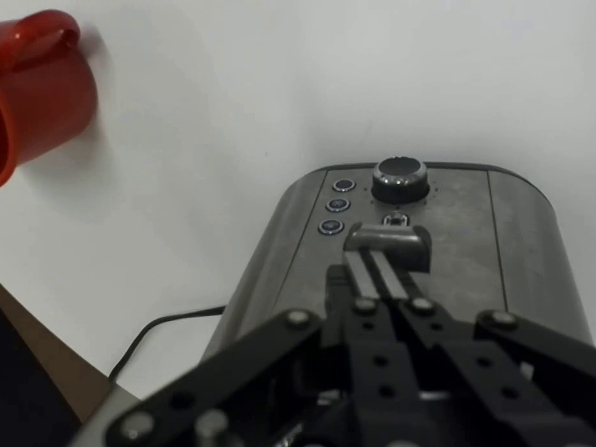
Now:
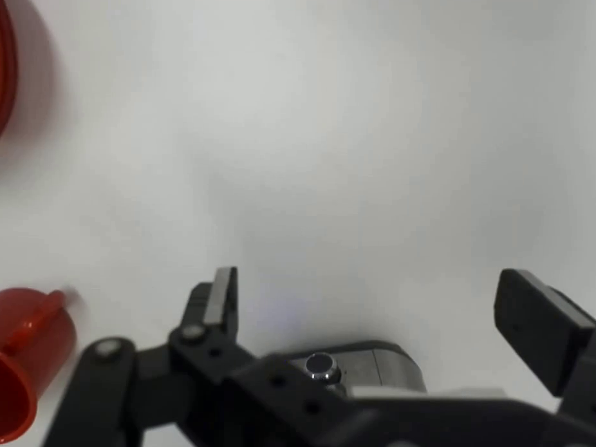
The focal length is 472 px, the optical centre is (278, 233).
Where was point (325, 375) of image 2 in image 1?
[403, 180]
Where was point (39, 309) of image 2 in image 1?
[31, 19]
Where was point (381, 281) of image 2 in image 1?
[528, 67]
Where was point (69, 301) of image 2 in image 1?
[91, 49]
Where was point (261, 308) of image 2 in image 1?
[332, 92]
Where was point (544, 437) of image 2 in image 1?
on the gripper
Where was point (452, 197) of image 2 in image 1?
out of view
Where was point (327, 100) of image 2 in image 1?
out of view
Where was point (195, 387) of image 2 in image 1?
on the gripper
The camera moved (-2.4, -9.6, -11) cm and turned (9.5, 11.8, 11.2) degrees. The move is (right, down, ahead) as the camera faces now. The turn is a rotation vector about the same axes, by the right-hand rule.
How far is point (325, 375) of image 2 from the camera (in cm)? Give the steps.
Match in image 1: (403, 180)
Lens distortion: small
Without the rotation = (403, 180) rotated by (-9.5, -11.8, -11.2) degrees = (298, 246)
Disparity in y = 246 - 375 = -129 px
Pixels from centre = 246 - 233 = 13 px
Depth = (focal length * move down - pixels from centre * move ahead) / disparity = (472 * (-9.6) - 13 * (-11)) / (-129) = (-4531.2 - (-143)) / (-129) = -4388.2 / (-129) = 34.0 cm
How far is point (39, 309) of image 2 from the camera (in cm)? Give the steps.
Match in image 1: (31, 19)
Lens distortion: small
Without the rotation = (31, 19) rotated by (-9.5, -11.8, -11.2) degrees = (-126, 148)
Disparity in x = -126 - 39 = -165 px
Pixels from centre = -126 - 278 = -404 px
Depth = (focal length * move right - pixels from centre * move ahead) / disparity = (472 * (-2.4) - (-404) * (-11)) / (-165) = (-1132.8 - 4444) / (-165) = -5576.8 / (-165) = 33.8 cm
